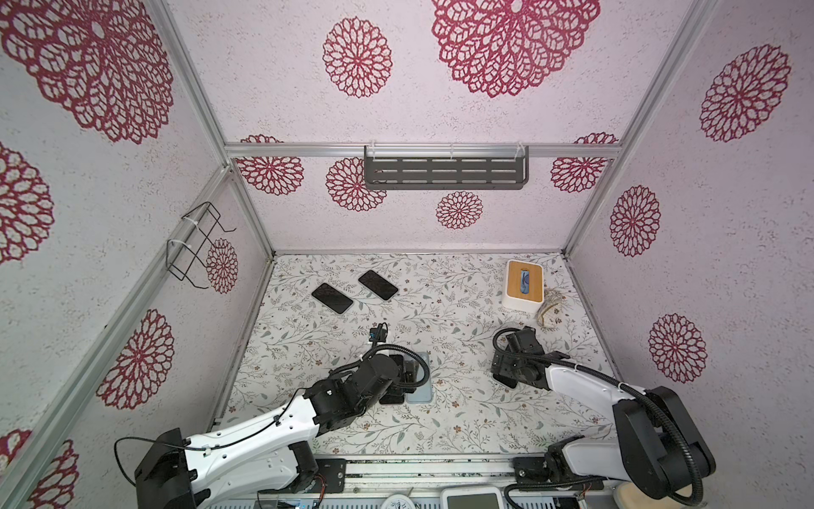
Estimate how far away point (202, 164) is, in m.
0.868
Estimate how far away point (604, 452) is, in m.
0.541
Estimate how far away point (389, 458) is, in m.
0.789
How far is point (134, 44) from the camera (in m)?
0.645
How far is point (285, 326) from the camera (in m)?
1.028
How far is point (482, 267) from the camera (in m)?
1.190
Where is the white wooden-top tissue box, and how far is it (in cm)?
(525, 281), 110.5 cm
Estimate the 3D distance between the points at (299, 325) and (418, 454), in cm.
53.5
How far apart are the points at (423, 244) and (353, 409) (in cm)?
80.8
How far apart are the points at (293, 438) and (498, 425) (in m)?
0.551
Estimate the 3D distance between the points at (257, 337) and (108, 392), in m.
0.414
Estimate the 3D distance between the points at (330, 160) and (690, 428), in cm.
102.0
